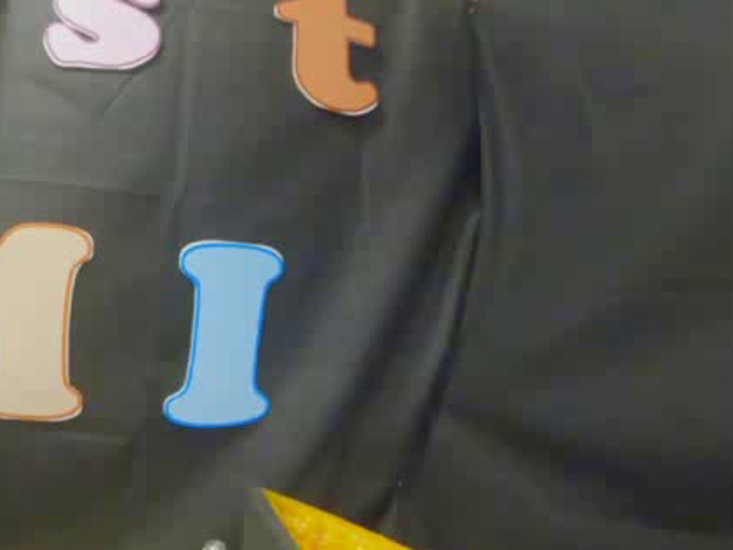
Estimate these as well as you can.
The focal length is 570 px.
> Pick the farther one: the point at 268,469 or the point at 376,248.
The point at 376,248.
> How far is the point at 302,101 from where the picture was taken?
36.3 inches.
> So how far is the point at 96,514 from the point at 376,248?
25.8 inches.
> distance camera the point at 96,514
26.6 inches.
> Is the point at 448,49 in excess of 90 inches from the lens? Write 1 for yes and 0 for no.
0
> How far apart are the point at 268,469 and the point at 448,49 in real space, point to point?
38.7 inches.
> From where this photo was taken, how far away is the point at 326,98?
36.9 inches.
